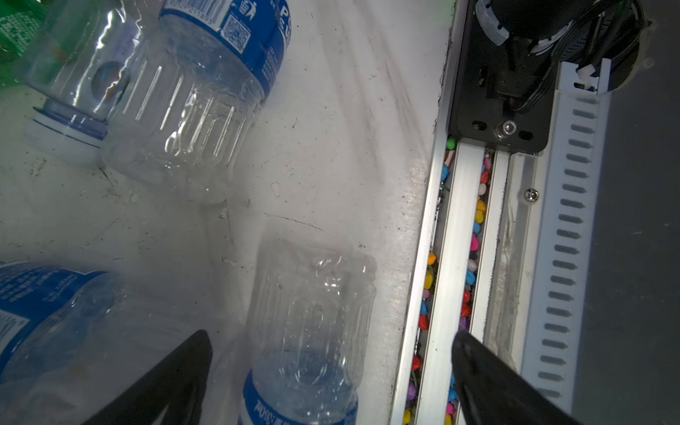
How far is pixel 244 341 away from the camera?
0.169 meters

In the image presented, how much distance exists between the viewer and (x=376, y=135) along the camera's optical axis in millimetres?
179

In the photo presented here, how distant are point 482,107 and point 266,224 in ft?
0.583

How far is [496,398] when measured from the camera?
0.236ft

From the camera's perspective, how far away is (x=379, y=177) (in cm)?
17.8

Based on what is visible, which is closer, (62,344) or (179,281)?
(62,344)

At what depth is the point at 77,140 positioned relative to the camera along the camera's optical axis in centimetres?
13.8

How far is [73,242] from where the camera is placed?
0.170 m

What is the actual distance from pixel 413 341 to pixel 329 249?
8.7 centimetres

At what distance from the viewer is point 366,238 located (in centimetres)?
17.5

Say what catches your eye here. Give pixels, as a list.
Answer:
- slotted cable duct [567,220]

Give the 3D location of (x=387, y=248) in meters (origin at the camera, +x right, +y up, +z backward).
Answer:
(0.039, -0.027, -0.175)

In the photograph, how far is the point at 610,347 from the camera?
17.4 cm

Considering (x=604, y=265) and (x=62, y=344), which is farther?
(x=604, y=265)

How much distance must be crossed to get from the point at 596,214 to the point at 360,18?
0.227 meters

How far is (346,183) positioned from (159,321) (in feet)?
0.527

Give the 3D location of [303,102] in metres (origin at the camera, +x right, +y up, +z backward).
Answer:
(-0.023, 0.074, -0.180)
